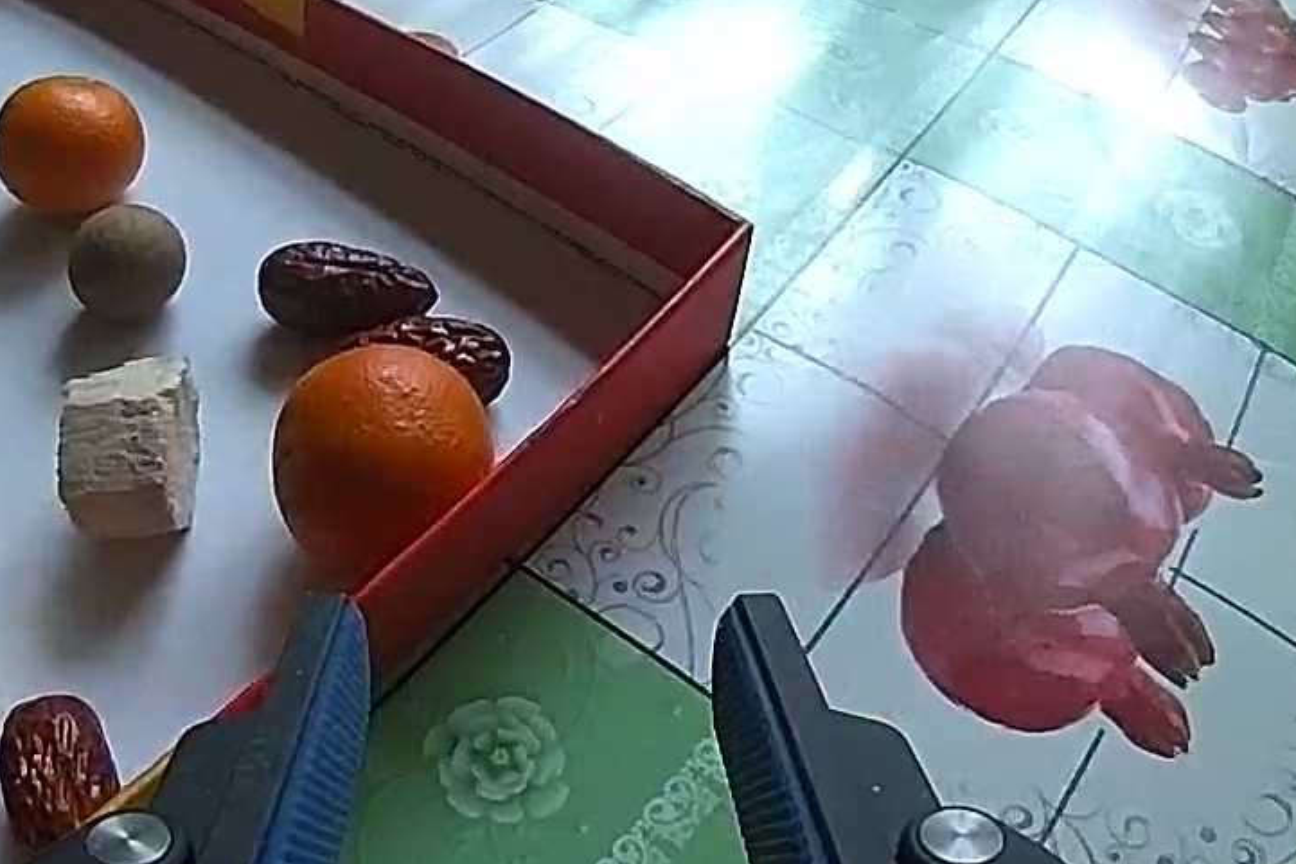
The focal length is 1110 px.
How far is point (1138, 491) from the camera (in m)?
0.185
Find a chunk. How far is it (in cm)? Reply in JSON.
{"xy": [128, 455], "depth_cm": 16.3}
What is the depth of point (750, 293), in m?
0.222
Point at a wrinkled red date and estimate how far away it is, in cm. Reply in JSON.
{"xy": [58, 755], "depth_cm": 13.8}
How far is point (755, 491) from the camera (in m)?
0.191
